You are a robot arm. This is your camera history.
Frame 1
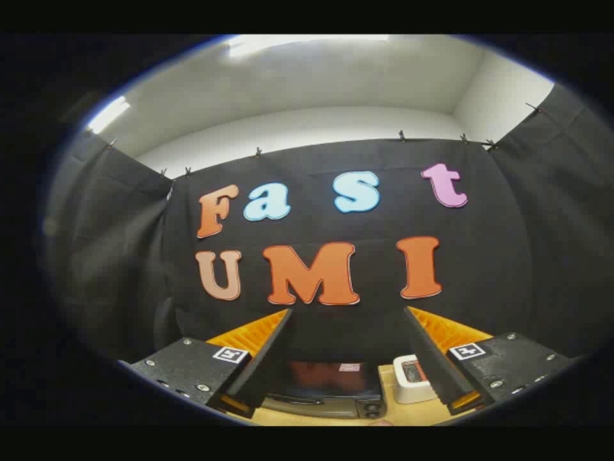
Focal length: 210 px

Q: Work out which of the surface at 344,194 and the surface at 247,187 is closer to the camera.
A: the surface at 344,194
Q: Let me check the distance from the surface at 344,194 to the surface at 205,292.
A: 830 mm
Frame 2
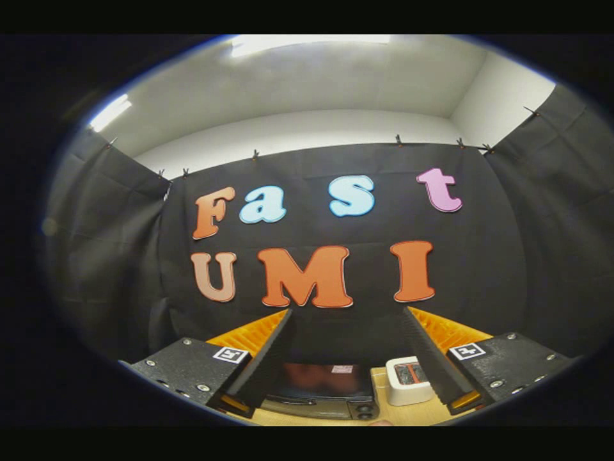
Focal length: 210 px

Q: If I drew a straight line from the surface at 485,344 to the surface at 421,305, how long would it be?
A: 730 mm
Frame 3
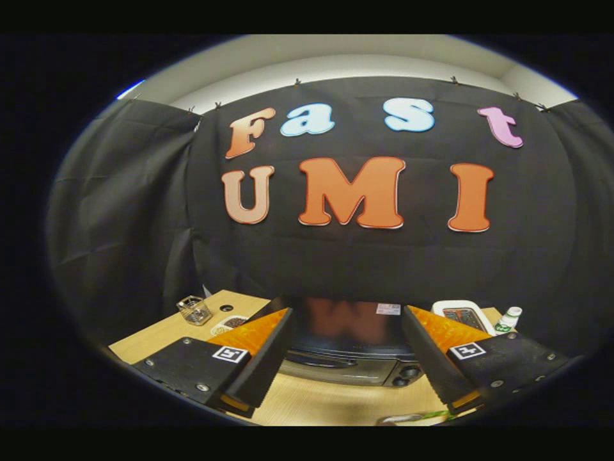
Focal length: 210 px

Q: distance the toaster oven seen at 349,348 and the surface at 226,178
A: 913 mm
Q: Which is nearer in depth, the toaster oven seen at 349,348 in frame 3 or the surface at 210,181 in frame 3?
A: the toaster oven seen at 349,348 in frame 3
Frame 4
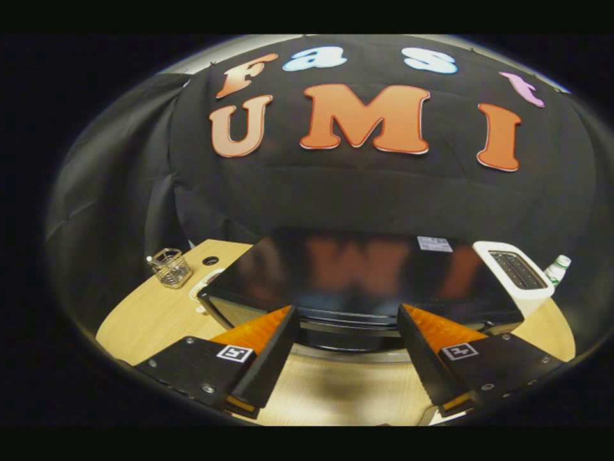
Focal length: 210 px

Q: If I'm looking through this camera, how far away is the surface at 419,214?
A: 556 mm
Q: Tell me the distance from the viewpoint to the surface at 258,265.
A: 276 mm
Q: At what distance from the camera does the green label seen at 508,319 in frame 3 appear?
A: 260 mm
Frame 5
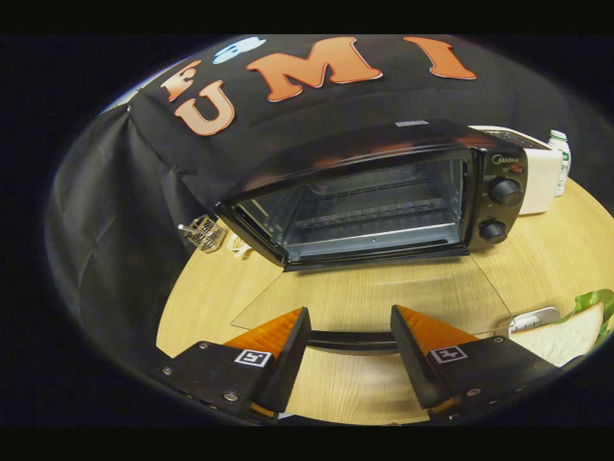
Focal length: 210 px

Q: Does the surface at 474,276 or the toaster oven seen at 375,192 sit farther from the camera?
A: the toaster oven seen at 375,192
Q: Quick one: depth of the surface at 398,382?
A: 165 mm
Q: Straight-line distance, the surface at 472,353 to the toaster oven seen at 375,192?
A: 368 mm
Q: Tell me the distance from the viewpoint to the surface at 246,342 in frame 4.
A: 96 mm
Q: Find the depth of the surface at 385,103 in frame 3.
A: 612 mm
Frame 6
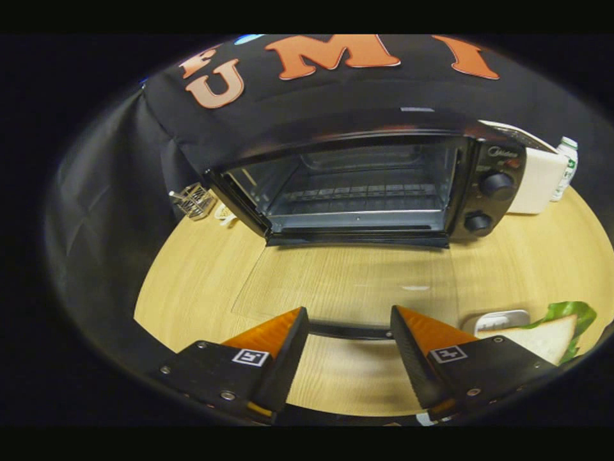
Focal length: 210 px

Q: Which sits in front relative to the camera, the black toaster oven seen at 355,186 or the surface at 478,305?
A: the surface at 478,305
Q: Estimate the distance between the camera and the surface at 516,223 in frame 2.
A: 659 mm
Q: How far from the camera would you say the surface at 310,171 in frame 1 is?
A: 936 mm
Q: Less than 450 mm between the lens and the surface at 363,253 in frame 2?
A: no
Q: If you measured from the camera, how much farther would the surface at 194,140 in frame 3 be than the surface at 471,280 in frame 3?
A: 441 mm
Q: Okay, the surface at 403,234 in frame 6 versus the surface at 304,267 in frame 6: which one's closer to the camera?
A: the surface at 403,234 in frame 6
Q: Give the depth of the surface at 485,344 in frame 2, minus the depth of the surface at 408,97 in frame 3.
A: -521 mm
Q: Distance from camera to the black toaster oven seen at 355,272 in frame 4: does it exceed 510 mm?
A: no
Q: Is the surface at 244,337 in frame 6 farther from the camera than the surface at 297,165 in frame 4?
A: no
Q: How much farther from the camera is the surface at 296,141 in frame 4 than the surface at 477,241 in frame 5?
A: 393 mm
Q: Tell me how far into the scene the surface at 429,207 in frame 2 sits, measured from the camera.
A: 773 mm
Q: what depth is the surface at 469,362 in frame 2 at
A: 49 mm
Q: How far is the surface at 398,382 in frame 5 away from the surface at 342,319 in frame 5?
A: 128 mm
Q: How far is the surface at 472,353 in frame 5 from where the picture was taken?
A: 52 mm
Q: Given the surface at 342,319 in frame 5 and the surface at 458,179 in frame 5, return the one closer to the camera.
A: the surface at 458,179 in frame 5
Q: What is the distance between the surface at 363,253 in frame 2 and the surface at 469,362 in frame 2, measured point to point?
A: 730 mm
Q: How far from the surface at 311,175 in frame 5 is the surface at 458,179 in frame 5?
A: 152 mm
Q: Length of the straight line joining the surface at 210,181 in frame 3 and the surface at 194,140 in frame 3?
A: 369 mm
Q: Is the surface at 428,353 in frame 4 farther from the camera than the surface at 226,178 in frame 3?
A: no
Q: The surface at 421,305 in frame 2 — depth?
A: 649 mm
